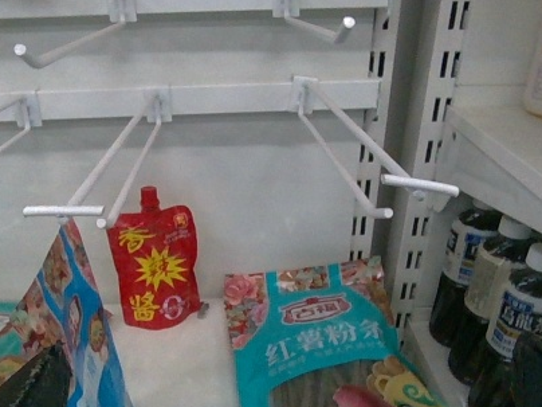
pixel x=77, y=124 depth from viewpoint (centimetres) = 57
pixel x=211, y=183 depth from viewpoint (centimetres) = 62
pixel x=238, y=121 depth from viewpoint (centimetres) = 59
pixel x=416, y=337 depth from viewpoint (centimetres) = 71
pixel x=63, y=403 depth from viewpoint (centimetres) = 9
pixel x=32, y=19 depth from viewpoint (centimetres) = 51
